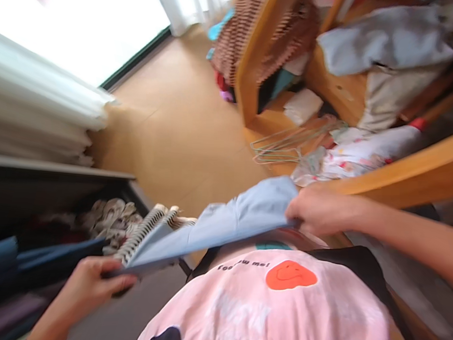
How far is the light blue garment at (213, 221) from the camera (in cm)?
45.5
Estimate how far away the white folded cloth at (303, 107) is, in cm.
90.6
